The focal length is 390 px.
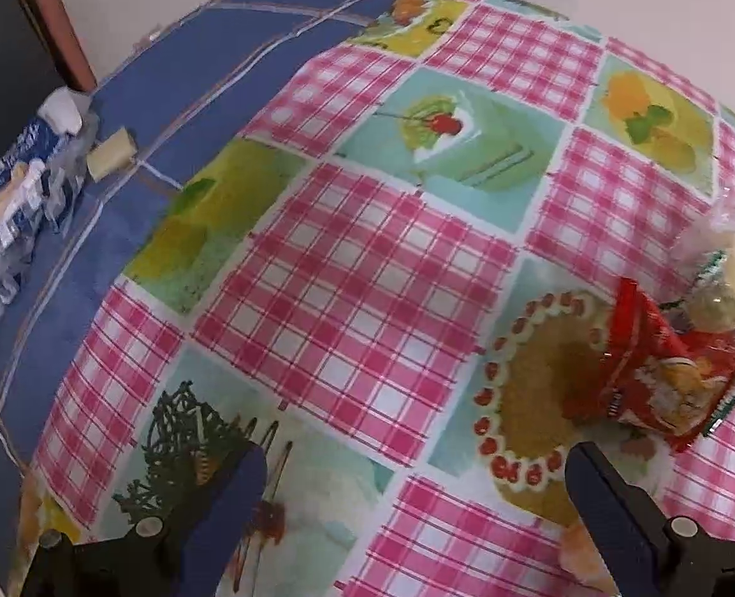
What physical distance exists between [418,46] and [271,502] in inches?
12.82

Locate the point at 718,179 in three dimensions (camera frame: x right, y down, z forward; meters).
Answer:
(0.264, -0.103, 0.201)

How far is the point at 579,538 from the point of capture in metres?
0.115

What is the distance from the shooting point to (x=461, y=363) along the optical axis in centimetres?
16.9

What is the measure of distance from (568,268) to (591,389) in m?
0.067

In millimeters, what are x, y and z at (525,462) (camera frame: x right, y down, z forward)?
(67, 71, 148)

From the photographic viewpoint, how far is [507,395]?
161 mm

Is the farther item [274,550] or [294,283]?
[294,283]

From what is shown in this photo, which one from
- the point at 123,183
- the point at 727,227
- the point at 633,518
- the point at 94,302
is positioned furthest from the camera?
the point at 123,183

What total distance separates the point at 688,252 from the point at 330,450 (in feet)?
0.672

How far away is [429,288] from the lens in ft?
0.604

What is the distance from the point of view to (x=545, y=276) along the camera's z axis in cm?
18.3

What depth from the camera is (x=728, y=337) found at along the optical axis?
0.377 ft

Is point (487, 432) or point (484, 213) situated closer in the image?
point (487, 432)

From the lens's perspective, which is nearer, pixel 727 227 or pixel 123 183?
pixel 727 227

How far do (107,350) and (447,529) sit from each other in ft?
0.639

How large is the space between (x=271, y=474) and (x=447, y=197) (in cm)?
16.4

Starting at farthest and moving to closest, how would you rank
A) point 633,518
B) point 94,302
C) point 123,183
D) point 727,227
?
point 123,183, point 94,302, point 727,227, point 633,518

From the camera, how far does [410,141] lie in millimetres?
222

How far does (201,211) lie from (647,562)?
0.245 meters

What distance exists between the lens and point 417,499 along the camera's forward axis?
0.481 ft

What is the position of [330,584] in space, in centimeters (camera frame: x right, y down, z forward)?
(-1.9, 12.0, 13.3)

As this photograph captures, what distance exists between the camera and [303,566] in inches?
5.41
